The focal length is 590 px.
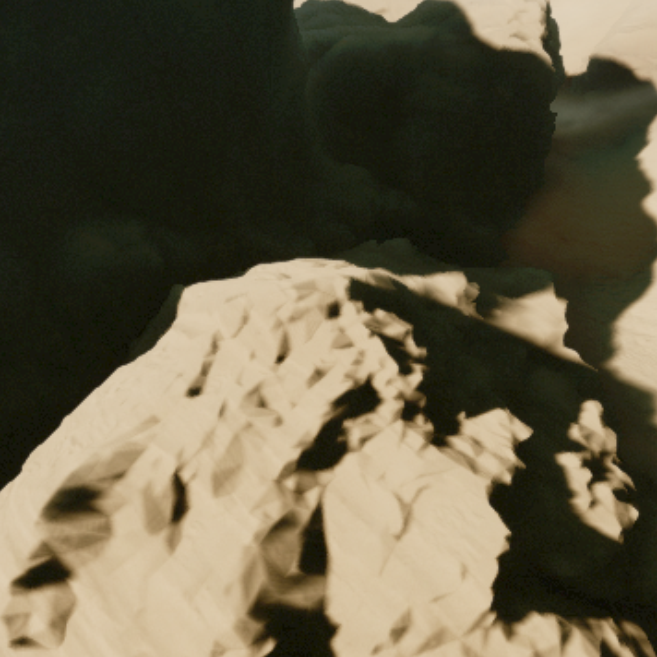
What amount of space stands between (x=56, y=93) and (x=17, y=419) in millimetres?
14593

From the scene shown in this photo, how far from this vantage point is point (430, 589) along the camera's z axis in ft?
39.6

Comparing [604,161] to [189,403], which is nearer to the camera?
[189,403]

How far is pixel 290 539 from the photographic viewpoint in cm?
1233

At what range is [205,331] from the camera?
1548 centimetres

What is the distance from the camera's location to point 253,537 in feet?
38.8

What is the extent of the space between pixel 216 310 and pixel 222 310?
15 cm

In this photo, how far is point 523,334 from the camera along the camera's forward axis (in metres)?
24.0

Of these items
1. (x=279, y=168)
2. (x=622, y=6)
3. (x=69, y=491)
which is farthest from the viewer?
(x=622, y=6)

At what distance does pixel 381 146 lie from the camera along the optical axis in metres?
36.6

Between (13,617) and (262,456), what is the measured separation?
5.99 metres

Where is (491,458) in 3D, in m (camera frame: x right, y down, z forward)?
(3.96, 3.29, 15.28)

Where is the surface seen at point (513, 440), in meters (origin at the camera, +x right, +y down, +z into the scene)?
(4.86, 3.06, 16.60)

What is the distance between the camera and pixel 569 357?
2436 cm

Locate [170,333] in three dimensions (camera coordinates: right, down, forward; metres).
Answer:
(-4.82, 0.16, 17.38)

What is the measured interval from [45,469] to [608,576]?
44.8ft

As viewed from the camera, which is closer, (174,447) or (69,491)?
(69,491)

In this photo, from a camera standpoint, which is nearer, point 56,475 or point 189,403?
point 56,475

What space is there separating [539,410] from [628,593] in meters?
5.84

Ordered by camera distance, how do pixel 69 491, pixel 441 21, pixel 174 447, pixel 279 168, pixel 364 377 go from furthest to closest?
pixel 441 21 → pixel 279 168 → pixel 364 377 → pixel 174 447 → pixel 69 491

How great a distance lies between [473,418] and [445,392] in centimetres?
101

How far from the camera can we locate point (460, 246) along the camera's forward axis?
34409 millimetres

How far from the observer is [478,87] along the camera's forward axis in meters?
34.7
